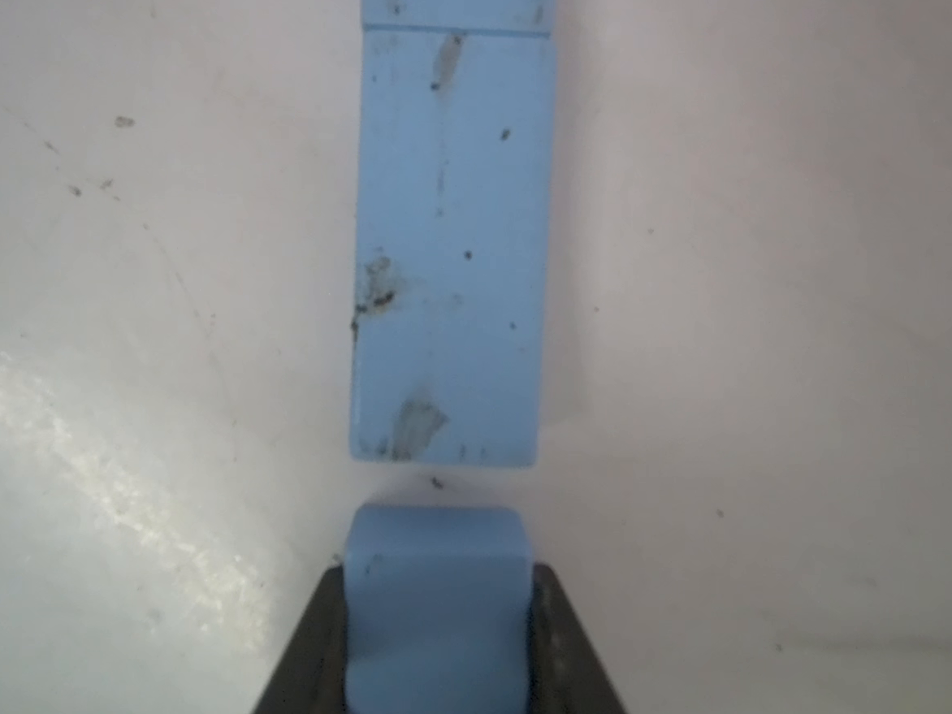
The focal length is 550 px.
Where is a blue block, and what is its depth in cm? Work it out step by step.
Position in the image: (459, 93)
Edges: (357, 244), (546, 252)
Apparent size = √((546 - 357)² + (252 - 244)²) = 189 px
True size ≈ 2.9 cm
Depth = focal length · true size / apparent size = 550 · 2.9 / 189 = 8.4 cm
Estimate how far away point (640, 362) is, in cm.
9.7
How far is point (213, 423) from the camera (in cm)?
9.6
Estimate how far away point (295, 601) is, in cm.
9.9
